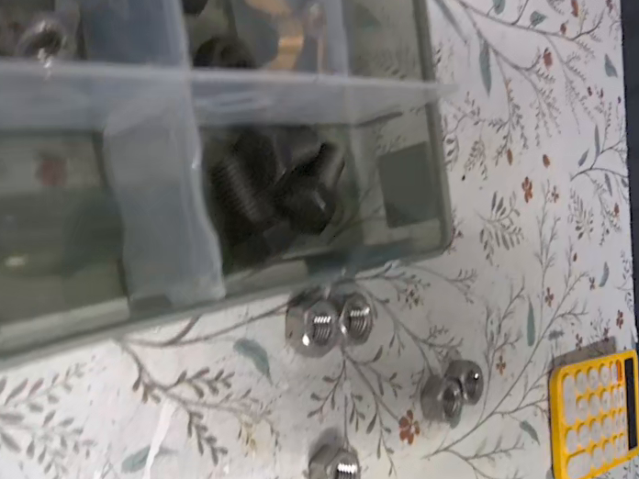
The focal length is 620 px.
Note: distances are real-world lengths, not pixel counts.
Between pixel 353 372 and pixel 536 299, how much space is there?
210 mm

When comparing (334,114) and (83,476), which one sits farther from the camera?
(334,114)

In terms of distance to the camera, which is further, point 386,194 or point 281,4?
point 386,194

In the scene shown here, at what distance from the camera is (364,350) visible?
12.70 inches

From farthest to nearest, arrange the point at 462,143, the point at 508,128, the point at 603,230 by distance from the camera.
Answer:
the point at 603,230, the point at 508,128, the point at 462,143

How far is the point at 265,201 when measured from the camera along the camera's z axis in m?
0.267

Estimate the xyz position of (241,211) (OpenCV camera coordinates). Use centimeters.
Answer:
(-3.2, -0.9, 25.0)

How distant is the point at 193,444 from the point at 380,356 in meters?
0.126

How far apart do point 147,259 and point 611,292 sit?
48.8 centimetres

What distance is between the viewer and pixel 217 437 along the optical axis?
24.8 centimetres

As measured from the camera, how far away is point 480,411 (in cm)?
40.1

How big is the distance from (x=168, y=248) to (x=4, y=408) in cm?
7.2

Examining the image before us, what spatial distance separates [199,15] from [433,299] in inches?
8.06

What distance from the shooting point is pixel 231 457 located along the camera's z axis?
0.828 ft

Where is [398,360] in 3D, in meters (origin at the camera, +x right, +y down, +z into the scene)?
(0.043, 0.064, 0.343)

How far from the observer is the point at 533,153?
19.01 inches

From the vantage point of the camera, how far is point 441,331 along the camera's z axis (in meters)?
0.376

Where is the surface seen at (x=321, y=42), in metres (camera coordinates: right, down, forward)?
(0.000, -0.067, 0.244)

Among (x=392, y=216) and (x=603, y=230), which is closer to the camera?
(x=392, y=216)

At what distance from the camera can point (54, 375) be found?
0.658ft

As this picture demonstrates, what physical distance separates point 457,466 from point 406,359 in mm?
81

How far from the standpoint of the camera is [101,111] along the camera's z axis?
19.5 centimetres

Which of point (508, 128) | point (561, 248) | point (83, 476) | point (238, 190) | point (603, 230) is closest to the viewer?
point (83, 476)
